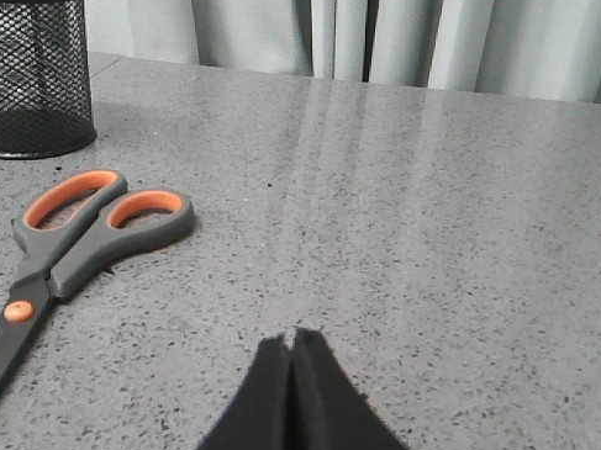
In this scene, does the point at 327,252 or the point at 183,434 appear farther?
the point at 327,252

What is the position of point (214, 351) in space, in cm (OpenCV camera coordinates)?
(-3.2, 4.8, 22.8)

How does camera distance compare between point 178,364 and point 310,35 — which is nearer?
point 178,364

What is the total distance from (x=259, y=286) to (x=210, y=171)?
126 mm

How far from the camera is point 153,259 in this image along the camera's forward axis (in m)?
0.28

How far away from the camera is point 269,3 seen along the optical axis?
1.964 ft

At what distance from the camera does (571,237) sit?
33.0cm

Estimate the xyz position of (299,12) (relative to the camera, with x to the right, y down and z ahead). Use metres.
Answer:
(-0.001, -0.211, 0.600)

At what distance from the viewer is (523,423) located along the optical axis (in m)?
0.21

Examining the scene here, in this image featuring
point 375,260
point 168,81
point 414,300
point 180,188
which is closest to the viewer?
point 414,300

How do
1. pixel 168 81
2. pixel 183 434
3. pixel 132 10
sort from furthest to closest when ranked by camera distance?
pixel 132 10
pixel 168 81
pixel 183 434

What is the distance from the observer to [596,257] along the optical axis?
1.028 feet

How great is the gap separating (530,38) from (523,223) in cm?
31.6

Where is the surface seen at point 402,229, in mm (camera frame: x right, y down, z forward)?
(55, 3, 323)

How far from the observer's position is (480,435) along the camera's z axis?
202 mm

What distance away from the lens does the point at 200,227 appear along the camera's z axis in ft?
1.02

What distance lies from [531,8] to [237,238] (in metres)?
0.42

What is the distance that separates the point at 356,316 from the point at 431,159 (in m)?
0.20

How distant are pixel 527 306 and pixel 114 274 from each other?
0.18 meters

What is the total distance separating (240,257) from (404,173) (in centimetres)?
15.0

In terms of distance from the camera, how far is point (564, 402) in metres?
0.22

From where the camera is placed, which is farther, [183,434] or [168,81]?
[168,81]

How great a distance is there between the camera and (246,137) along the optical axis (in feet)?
1.41
